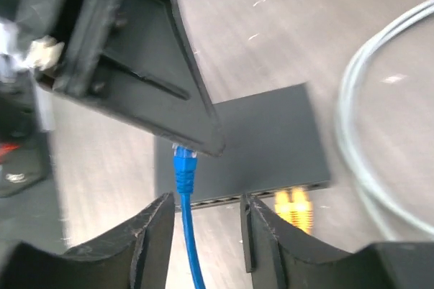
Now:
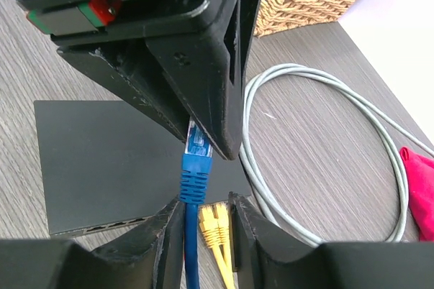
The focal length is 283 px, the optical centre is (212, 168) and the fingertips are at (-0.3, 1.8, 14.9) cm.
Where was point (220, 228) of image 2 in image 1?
[294, 212]
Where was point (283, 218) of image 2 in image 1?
[386, 206]
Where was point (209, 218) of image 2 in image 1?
[282, 202]
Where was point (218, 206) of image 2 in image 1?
[295, 190]
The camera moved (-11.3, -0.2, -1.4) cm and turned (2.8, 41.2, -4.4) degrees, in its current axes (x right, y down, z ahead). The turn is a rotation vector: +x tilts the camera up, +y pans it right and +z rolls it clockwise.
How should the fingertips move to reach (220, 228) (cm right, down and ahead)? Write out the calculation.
In image 1: (294, 212)
Lens distortion: small
Without the rotation = (294, 212) rotated by (-2.8, -41.2, 4.4) degrees = (75, 228)
Disparity in x = 75 - 220 = -145 px
Pixels from centre = 75 - 212 = -137 px
Depth = (focal length × move right - pixels from centre × move ahead) / disparity = (283 × (-11.3) - (-137) × (-1.4)) / (-145) = (-3197.9 - 191.8) / (-145) = -3389.7 / (-145) = 23.4 cm
Right of the camera = (x - centre x) × depth / focal length = (220 - 212) × 23.4 / 283 = 0.7 cm
Down from the camera = (y - centre y) × depth / focal length = (228 - 168) × 23.4 / 283 = 5.0 cm
Offset = (right, down, depth) - fingertips = (0.7, 5.0, 23.4) - (-0.3, 1.8, 14.9) = (1.0, 3.2, 8.5) cm
Is that point where the fingertips would close? no
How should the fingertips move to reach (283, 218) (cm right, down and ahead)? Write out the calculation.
In image 1: (386, 206)
Lens distortion: small
Without the rotation = (386, 206) rotated by (-2.8, -41.2, 4.4) degrees = (161, 219)
Disparity in x = 161 - 283 = -122 px
Pixels from centre = 161 - 212 = -51 px
Depth = (focal length × move right - pixels from centre × move ahead) / disparity = (283 × (-11.3) - (-51) × (-1.4)) / (-122) = (-3197.9 - 71.4) / (-122) = -3269.3 / (-122) = 26.8 cm
Right of the camera = (x - centre x) × depth / focal length = (283 - 212) × 26.8 / 283 = 6.7 cm
Down from the camera = (y - centre y) × depth / focal length = (218 - 168) × 26.8 / 283 = 4.7 cm
Offset = (right, down, depth) - fingertips = (6.7, 4.7, 26.8) - (-0.3, 1.8, 14.9) = (7.0, 2.9, 11.9) cm
Is that point where the fingertips would close? no
